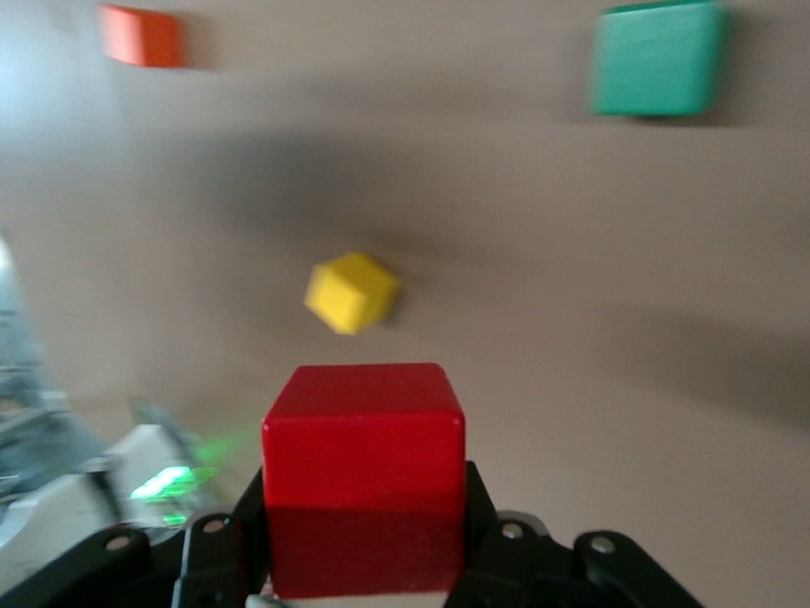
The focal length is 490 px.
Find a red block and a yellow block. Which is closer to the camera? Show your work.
Red block: at (363, 440), depth ~ 12.4 cm
Yellow block: at (352, 291), depth ~ 41.0 cm
Compare the depths: 12.4 < 41.0
Closer: red block
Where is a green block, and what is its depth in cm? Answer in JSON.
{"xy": [656, 51], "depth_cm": 23.5}
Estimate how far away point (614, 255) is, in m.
0.33
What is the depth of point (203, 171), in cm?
56.9
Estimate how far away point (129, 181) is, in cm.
68.1
